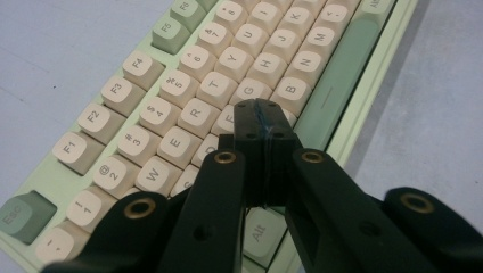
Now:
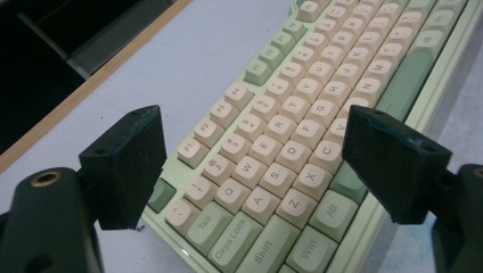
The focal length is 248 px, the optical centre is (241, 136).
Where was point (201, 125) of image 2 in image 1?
[87, 114]
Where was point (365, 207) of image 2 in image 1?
hidden
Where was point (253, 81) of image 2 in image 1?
[164, 47]
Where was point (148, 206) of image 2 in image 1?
[14, 234]
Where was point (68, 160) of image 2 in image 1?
out of view
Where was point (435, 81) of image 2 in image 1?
[380, 58]
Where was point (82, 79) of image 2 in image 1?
out of view
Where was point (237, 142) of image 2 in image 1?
[139, 139]
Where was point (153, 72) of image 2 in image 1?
[32, 20]
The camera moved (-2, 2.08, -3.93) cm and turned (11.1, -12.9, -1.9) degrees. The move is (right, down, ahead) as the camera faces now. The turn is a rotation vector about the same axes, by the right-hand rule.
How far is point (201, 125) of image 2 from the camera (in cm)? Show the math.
In image 1: (87, 114)
Lens distortion: small
Corrected for the turn = (87, 114) rotated by (-11.1, 12.9, 1.9) degrees = (156, 158)
Shift in x = 156 - 201 = -45 px
Pixels from centre = 156 - 241 = -85 px
Depth = (focal length * move right - pixels from centre * move ahead) / shift = (248 * (-2) - (-85) * (-3.93)) / (-45) = (-496 - 334.05) / (-45) = -830.05 / (-45) = 18.4 cm
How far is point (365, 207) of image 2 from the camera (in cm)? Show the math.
In image 1: hidden, so can't triangulate
Depth by eye ~ 13.0 cm
